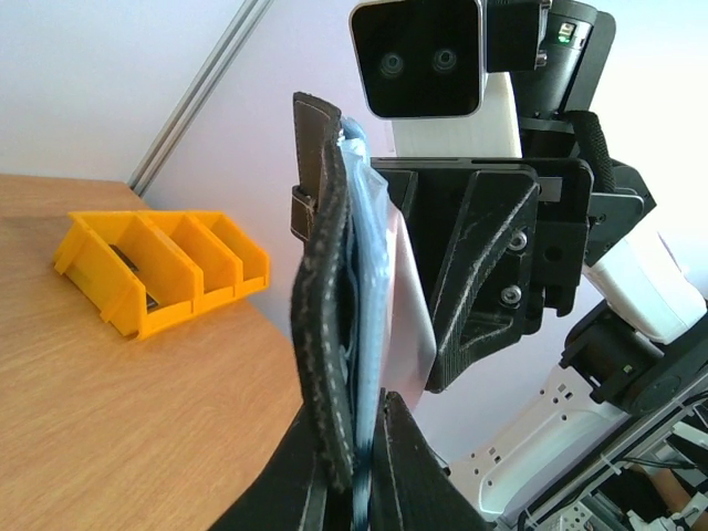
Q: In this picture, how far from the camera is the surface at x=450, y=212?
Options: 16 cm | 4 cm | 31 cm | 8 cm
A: 16 cm
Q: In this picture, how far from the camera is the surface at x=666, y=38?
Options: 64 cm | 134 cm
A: 64 cm
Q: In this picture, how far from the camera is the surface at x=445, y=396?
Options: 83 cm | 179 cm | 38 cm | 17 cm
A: 83 cm
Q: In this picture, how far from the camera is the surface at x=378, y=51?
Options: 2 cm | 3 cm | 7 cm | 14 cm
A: 14 cm
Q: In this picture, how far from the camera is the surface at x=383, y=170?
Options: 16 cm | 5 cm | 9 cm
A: 16 cm
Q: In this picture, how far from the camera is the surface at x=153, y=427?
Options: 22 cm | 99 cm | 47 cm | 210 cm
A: 47 cm
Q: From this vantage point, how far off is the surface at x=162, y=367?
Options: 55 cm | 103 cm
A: 55 cm
